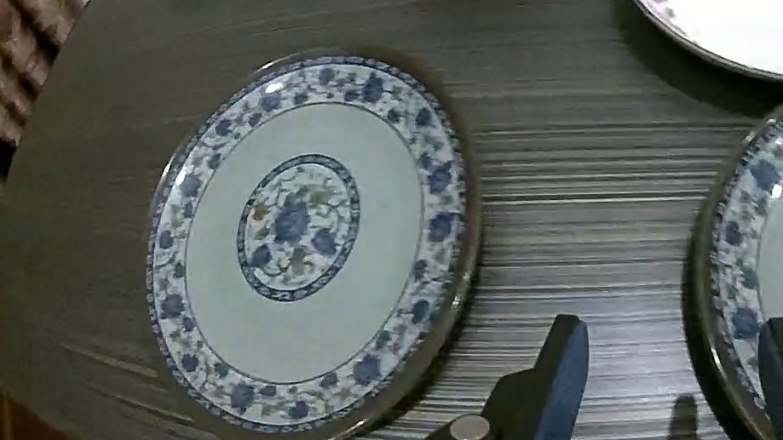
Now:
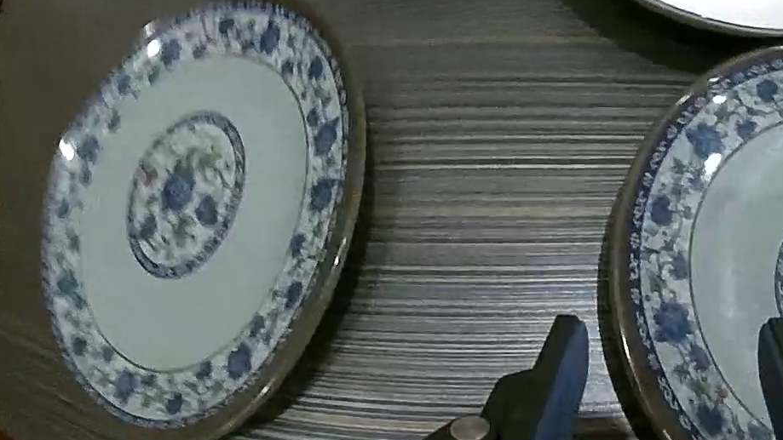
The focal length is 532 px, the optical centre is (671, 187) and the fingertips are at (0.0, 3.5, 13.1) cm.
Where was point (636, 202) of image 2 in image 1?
[713, 227]
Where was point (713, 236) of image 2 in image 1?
[775, 252]
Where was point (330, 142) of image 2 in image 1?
[444, 182]
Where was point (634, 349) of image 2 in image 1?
[717, 345]
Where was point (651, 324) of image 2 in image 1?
[729, 325]
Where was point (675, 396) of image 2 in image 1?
[750, 382]
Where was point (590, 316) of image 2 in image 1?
[676, 321]
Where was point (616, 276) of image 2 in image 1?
[700, 287]
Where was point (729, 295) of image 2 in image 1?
out of view
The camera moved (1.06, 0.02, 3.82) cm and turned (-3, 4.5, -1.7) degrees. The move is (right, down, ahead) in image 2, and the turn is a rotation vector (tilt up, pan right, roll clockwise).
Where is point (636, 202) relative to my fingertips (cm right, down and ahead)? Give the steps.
Match in image 1: (713, 227)
Lens distortion: small
Corrected for the turn = (713, 227) rotated by (3, -4.5, 1.7) degrees = (670, 200)
Parallax in x = 670 - 636 = 34 px
Pixels from centre = 670 - 671 = -1 px
Depth = (focal length * move right - pixels from centre * move ahead) / parallax = (532 * 1.06 - (-1) * 3.82) / 34 = (563.92 - (-3.82)) / 34 = 567.74 / 34 = 16.7 cm
Right of the camera = (x - centre x) * depth / focal length = (636 - 671) * 16.7 / 532 = -1.1 cm
Down from the camera = (y - centre y) * depth / focal length = (202 - 187) * 16.7 / 532 = 0.5 cm
Offset = (right, down, depth) - fingertips = (-1.1, 0.5, 16.7) - (0.0, 3.5, 13.1) = (-1.1, -3.0, 3.6) cm
Between the fingers? no
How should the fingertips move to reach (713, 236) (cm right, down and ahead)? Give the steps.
Match in image 1: (775, 252)
Lens distortion: too large to triangulate
Depth by eye ≈ 17.7 cm
Right of the camera = (x - centre x) * depth / focal length = (713 - 671) * 17.7 / 532 = 1.4 cm
Down from the camera = (y - centre y) * depth / focal length = (236 - 187) * 17.7 / 532 = 1.6 cm
Offset = (right, down, depth) - fingertips = (1.4, 1.6, 17.7) - (0.0, 3.5, 13.1) = (1.4, -1.9, 4.6) cm
Between the fingers? no
